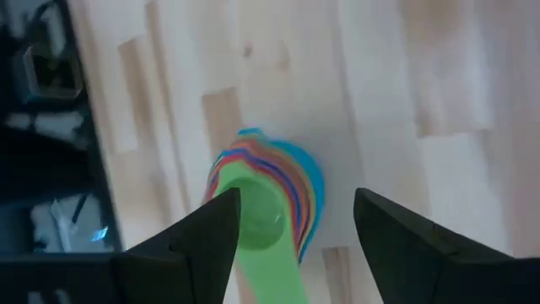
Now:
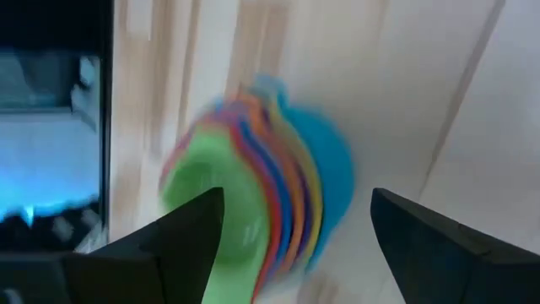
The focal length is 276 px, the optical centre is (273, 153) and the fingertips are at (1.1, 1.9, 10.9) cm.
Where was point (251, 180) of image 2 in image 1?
[272, 187]
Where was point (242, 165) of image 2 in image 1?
[263, 178]
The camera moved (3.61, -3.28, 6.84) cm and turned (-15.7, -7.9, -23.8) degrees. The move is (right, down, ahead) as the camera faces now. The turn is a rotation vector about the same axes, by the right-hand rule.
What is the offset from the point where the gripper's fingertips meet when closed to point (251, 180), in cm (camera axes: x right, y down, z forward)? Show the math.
Match in image 1: (272, 187)
Lens distortion: small
Without the rotation = (272, 187) rotated by (15.7, 7.9, 23.8) degrees = (311, 118)
Parallax in y = 118 - 180 = -62 px
Pixels from centre = 118 - 153 = -35 px
Depth = (focal length · move down - pixels from centre · move ahead) / parallax = (276 · (-3.28) - (-35) · 6.84) / (-62) = (-905.28 - (-239.4)) / (-62) = -665.88 / (-62) = 10.7 cm
Right of the camera = (x - centre x) · depth / focal length = (251 - 273) · 10.7 / 276 = -0.9 cm
Down from the camera = (y - centre y) · depth / focal length = (180 - 153) · 10.7 / 276 = 1.0 cm
Offset = (right, down, depth) - fingertips = (-0.9, 1.0, 10.7) - (1.1, 1.9, 10.9) = (-2.0, -0.9, -0.2) cm
If I closed now, would that point be between the fingertips? yes
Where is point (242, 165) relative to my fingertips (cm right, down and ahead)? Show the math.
Match in image 1: (263, 178)
Lens distortion: small
Without the rotation = (263, 178) rotated by (15.7, 7.9, 23.8) degrees = (307, 105)
Parallax in x = 307 - 242 = 65 px
Pixels from centre = 307 - 273 = 34 px
Depth = (focal length · move right - pixels from centre · move ahead) / parallax = (276 · 3.61 - 34 · 6.84) / 65 = (996.36 - 232.56) / 65 = 763.8 / 65 = 11.8 cm
Right of the camera = (x - centre x) · depth / focal length = (242 - 273) · 11.8 / 276 = -1.3 cm
Down from the camera = (y - centre y) · depth / focal length = (165 - 153) · 11.8 / 276 = 0.5 cm
Offset = (right, down, depth) - fingertips = (-1.3, 0.5, 11.8) - (1.1, 1.9, 10.9) = (-2.4, -1.4, 0.9) cm
If I closed now, would that point be between the fingertips? maybe
